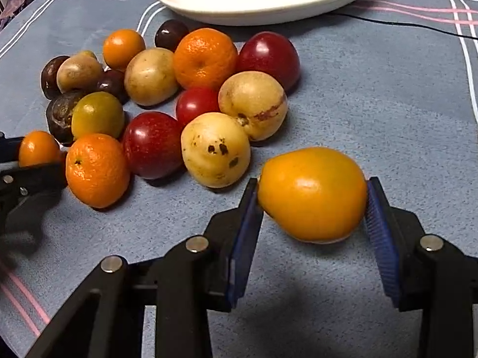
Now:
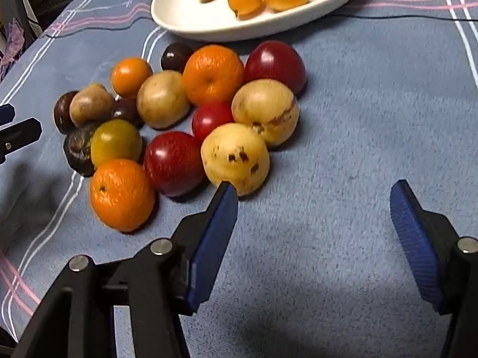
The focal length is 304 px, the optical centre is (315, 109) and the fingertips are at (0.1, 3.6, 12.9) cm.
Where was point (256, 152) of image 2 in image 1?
[238, 146]
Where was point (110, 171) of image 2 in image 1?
[87, 145]
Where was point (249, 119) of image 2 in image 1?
[235, 111]
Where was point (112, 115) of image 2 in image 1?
[98, 87]
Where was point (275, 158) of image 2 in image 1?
[256, 154]
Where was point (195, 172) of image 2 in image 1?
[173, 158]
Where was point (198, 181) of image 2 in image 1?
[175, 168]
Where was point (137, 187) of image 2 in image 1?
[112, 166]
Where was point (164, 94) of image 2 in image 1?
[153, 71]
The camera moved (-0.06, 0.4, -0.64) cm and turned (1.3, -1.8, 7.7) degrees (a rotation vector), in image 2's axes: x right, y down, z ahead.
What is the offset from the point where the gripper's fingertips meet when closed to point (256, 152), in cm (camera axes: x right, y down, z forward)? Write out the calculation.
In image 1: (238, 146)
Lens distortion: small
Without the rotation = (238, 146) rotated by (-1.3, 1.8, -7.7) degrees = (254, 162)
Shift in y = 162 - 152 = 10 px
Pixels from centre = 162 - 109 = 53 px
Depth = (focal length * move down - pixels from centre * move ahead) / shift = (304 * 0.4 - 53 * (-0.64)) / 10 = (121.6 - (-33.92)) / 10 = 155.52 / 10 = 15.6 cm
Right of the camera = (x - centre x) * depth / focal length = (256 - 315) * 15.6 / 304 = -3.0 cm
Down from the camera = (y - centre y) * depth / focal length = (152 - 109) * 15.6 / 304 = 2.2 cm
Offset = (right, down, depth) - fingertips = (-3.0, 2.2, 15.6) - (0.1, 3.6, 12.9) = (-3.1, -1.4, 2.7) cm
Would the fingertips close on that exact spot? no
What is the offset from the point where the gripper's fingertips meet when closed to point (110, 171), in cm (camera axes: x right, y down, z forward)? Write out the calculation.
In image 1: (87, 145)
Lens distortion: too large to triangulate
Depth by eye ~ 14.6 cm
Right of the camera ~ -12.1 cm
Down from the camera ~ 3.6 cm
Offset = (right, down, depth) - fingertips = (-12.1, 3.6, 14.6) - (0.1, 3.6, 12.9) = (-12.2, 0.0, 1.7) cm
Would the fingertips close on that exact spot? no
